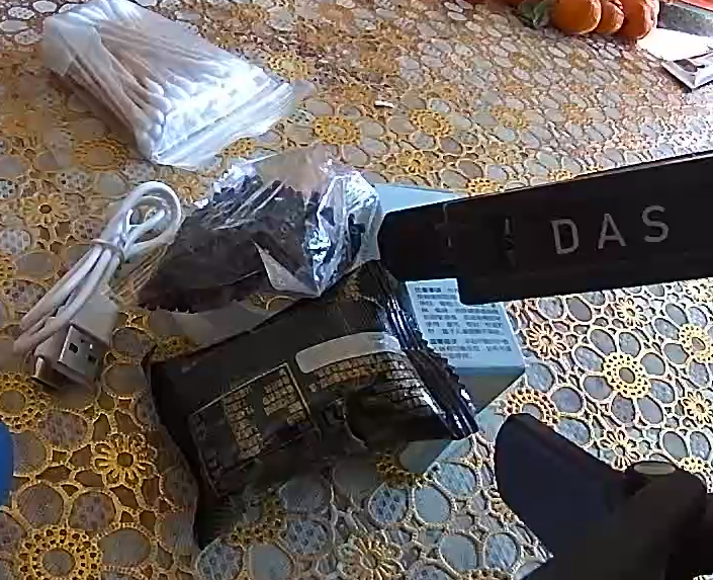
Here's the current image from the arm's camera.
The distance between the lens and the spot at <258, 397> is 17.1 cm.
The distance between the lens and the spot at <187, 378> is 17.8 cm.
The distance between the lens and the spot at <241, 550> is 17.6 cm.
The distance between the lens and the spot at <71, 219> is 22.7 cm.
The distance between the lens and the spot at <60, 386> is 18.8 cm.
The distance between the lens and the spot at <711, 228> is 11.9 cm.
